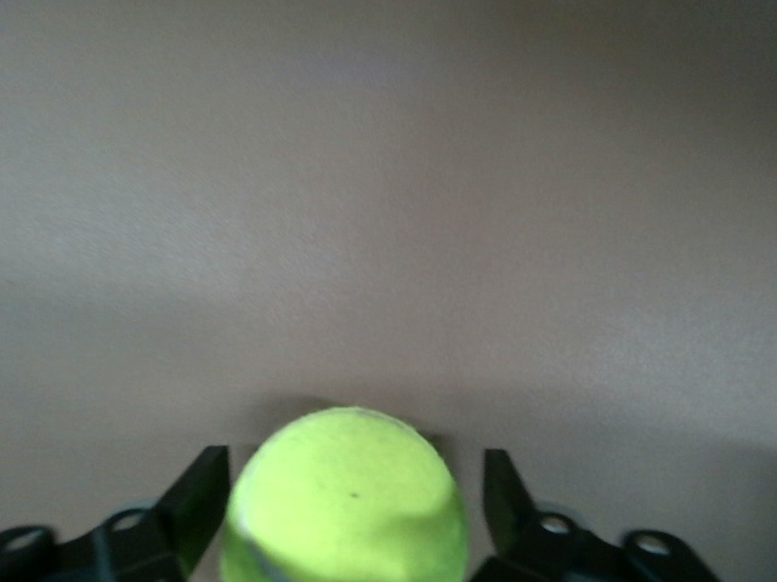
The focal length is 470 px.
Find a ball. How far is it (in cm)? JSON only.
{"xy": [346, 497], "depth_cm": 12.2}
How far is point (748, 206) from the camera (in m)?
0.187
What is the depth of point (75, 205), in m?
0.173
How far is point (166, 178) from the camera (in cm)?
17.6
